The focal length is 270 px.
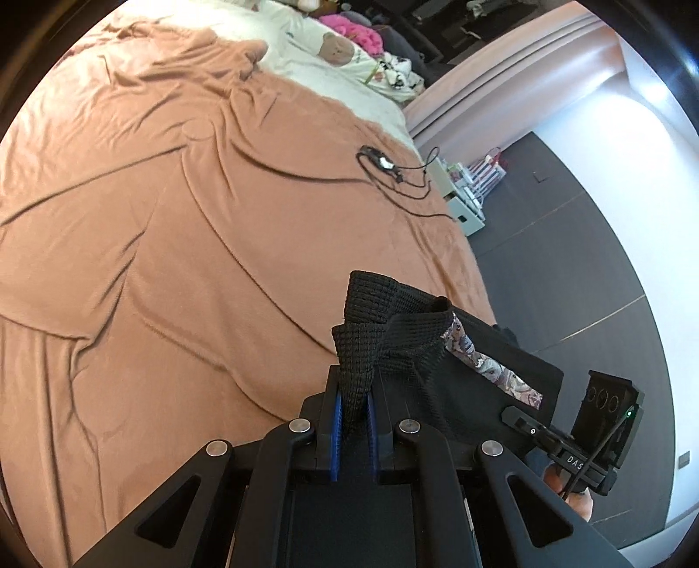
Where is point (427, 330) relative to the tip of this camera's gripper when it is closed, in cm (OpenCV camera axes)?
(4.5, -1.8, 2.3)

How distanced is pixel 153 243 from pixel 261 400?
17.8 centimetres

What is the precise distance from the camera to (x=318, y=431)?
0.245 feet

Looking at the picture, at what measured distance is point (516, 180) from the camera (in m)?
1.370

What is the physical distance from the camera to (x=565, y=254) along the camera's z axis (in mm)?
1119

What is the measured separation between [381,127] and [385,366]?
0.878 m

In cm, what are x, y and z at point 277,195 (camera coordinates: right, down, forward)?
(-9.9, -14.5, 33.8)

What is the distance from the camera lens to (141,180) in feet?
0.682

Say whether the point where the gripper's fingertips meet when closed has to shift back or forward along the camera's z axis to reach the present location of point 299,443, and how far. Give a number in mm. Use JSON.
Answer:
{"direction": "back", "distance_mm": 61}

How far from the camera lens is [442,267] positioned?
0.572 metres

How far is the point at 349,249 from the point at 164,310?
0.871ft

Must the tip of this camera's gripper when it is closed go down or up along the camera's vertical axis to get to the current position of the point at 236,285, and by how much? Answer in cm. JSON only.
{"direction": "up", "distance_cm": 5.0}

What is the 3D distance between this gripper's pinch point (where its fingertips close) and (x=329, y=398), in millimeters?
40

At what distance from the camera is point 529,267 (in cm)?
128.7

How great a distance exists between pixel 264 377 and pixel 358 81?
1.373 metres

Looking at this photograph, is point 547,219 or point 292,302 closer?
point 292,302

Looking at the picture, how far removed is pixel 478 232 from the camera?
1.561 meters

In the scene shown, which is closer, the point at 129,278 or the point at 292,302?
the point at 129,278

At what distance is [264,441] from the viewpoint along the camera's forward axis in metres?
0.067

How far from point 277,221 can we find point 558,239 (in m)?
1.532

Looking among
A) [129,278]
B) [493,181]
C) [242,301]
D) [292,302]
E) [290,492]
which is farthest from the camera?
[493,181]

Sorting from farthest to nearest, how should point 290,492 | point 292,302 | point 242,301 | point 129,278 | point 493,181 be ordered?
point 493,181 → point 292,302 → point 242,301 → point 129,278 → point 290,492

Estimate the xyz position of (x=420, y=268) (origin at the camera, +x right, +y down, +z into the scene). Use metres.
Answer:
(0.137, -0.066, 0.514)

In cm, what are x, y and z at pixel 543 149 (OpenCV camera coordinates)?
(125.3, -99.3, 121.3)

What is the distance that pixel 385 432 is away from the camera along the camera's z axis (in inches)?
2.97

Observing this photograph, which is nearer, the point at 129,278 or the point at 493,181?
the point at 129,278

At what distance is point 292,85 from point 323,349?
654 mm
